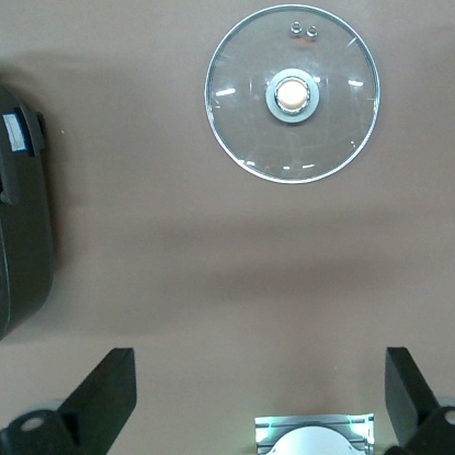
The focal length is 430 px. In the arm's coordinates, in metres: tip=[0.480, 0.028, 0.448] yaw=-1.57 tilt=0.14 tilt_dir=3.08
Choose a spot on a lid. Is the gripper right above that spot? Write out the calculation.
Lid: at (293, 84)
Spot straight below the gripper: (283, 167)
Offset right in the image ≈ 0.016 m
Offset up in the image ≈ 0.113 m
Image right, in the arm's axes = (cos(yaw), sin(yaw)) = (cos(-1.57), sin(-1.57)) = (0.001, -1.000)
Image up, in the arm's axes = (-sin(yaw), cos(yaw)) = (1.000, 0.001)
Move = offset right × image right + offset up × image up = 0.016 × (0.001, -1.000) + 0.113 × (1.000, 0.001) = (0.113, -0.016) m
Goal = tip + move = (0.480, 0.028) + (0.113, -0.016) = (0.593, 0.012) m
Length of the move = √(0.113² + (-0.016)²) = 0.114 m
Lined up (within 0.02 m)? 0.114 ≥ 0.02, so no
